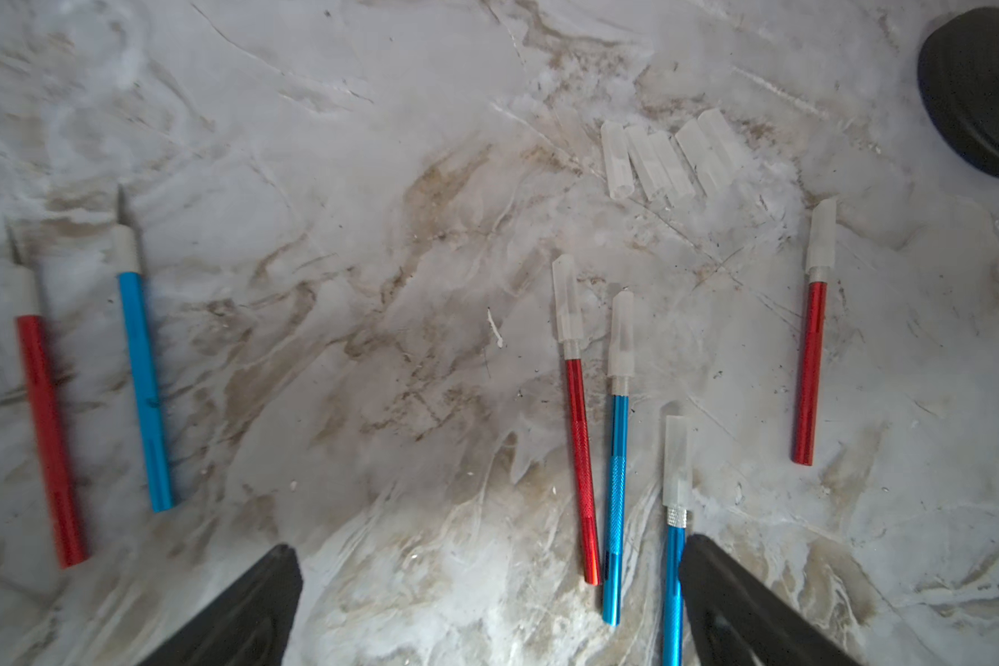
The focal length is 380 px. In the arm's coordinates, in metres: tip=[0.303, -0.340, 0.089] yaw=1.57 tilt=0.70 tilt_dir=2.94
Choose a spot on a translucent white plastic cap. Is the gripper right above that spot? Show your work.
Translucent white plastic cap: at (570, 315)
Spot straight below the gripper: (454, 504)
Offset right in the picture ≈ 0.052 m
Offset up in the picture ≈ 0.080 m
Picture right, in the arm's axes = (cos(yaw), sin(yaw)) = (cos(1.57), sin(1.57)) = (0.001, 1.000)
Picture up, in the arm's axes = (-sin(yaw), cos(yaw)) = (-1.000, 0.001)
Move = offset right · picture right + offset up · picture up = 0.052 · (0.001, 1.000) + 0.080 · (-1.000, 0.001) = (-0.080, 0.052) m
Target = tip + move = (0.303, -0.340) + (-0.080, 0.052) = (0.223, -0.288) m
Distance to move = √((-0.080)² + 0.052²) = 0.095 m
Lined up (within 0.02 m)? 0.095 ≥ 0.02, so no
